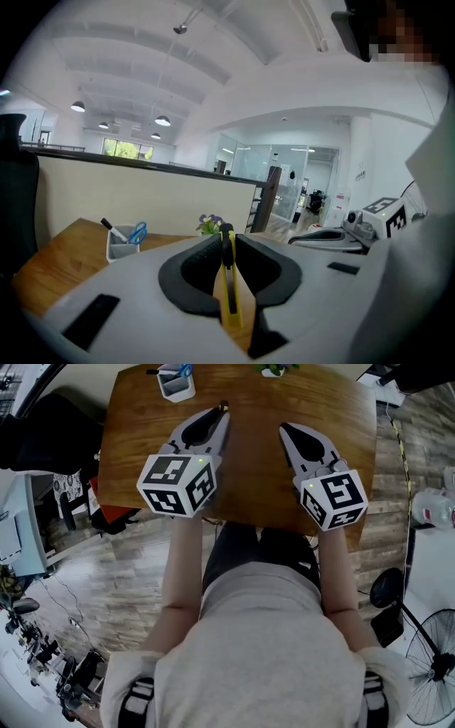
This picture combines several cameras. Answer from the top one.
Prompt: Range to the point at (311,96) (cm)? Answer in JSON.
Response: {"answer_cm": 102}

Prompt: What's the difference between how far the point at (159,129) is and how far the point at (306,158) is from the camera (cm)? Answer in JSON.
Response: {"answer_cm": 216}

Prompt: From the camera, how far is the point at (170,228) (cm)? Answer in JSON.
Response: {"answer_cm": 53}

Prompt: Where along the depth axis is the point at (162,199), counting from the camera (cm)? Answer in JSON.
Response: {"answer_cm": 49}

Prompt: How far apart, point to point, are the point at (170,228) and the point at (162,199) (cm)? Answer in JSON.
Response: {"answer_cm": 18}

